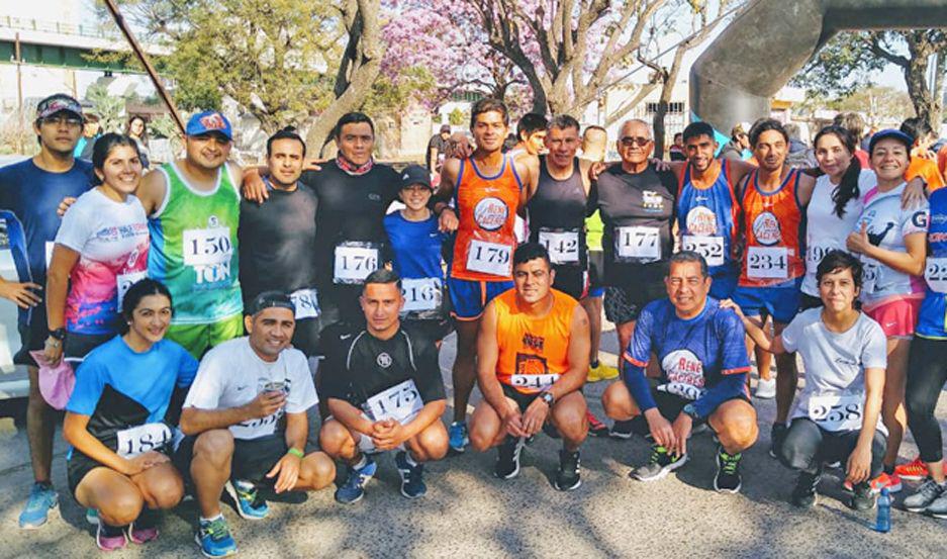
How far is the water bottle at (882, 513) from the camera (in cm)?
352.9
